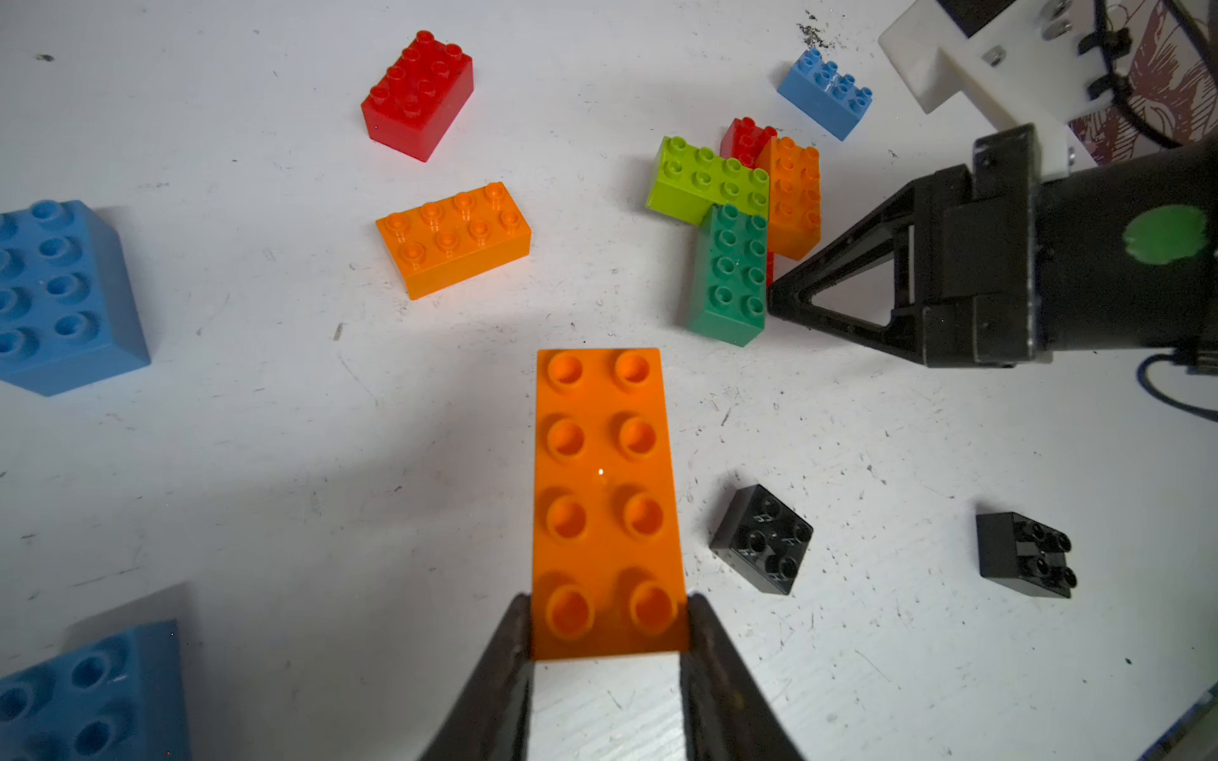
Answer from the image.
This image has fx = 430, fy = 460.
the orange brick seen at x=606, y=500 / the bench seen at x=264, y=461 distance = 6in.
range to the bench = 7in.
